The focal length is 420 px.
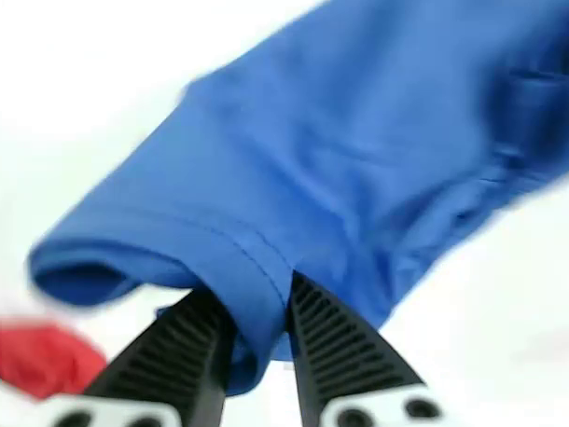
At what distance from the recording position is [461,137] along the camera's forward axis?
19.1 cm

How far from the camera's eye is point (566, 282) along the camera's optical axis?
222 mm

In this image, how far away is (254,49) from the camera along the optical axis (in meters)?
0.18

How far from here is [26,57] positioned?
0.19 metres

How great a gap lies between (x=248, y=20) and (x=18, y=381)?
0.724 ft

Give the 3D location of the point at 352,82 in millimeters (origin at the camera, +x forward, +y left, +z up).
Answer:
(179, -29, 56)

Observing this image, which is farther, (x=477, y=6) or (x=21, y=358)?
(x=21, y=358)

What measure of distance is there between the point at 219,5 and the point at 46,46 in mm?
80

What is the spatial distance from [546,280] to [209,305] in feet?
0.64

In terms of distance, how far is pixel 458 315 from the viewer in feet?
0.76

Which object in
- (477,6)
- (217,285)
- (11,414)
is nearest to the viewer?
(217,285)

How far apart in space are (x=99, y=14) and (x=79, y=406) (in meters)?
0.17

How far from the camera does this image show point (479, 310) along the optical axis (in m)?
0.23

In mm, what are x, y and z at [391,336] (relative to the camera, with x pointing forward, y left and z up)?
(236, -60, -69)

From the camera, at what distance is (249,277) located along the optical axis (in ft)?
0.38

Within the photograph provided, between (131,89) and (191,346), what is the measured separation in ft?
0.47

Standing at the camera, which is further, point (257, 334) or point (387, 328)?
point (387, 328)

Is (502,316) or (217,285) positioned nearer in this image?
(217,285)

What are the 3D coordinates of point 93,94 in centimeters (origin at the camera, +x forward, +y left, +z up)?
(19.5, 8.8, 5.5)

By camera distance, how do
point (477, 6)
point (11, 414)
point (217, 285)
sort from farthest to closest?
point (11, 414), point (477, 6), point (217, 285)

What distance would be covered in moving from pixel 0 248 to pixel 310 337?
203mm

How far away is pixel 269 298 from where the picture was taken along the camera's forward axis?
0.12m

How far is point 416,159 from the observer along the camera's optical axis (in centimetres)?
19.2
